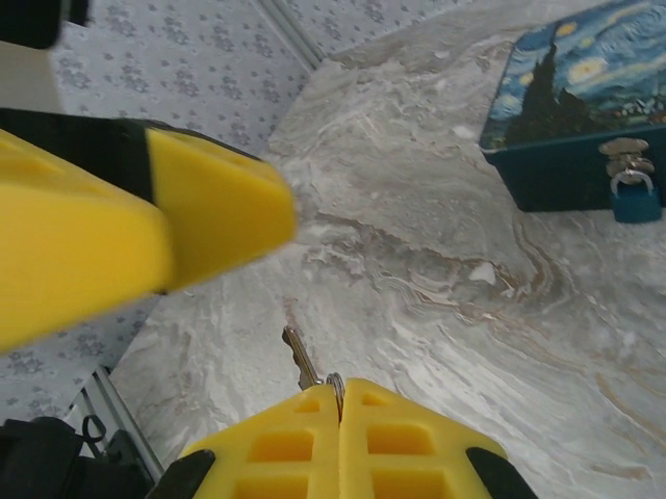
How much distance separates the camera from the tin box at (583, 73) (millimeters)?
Close to 262 millimeters.
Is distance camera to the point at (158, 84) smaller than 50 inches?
Yes
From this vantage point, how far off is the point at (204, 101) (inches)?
29.5 inches or so.
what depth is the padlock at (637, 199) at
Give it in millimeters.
Estimated at 249 millimeters.
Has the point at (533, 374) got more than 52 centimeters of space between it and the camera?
No
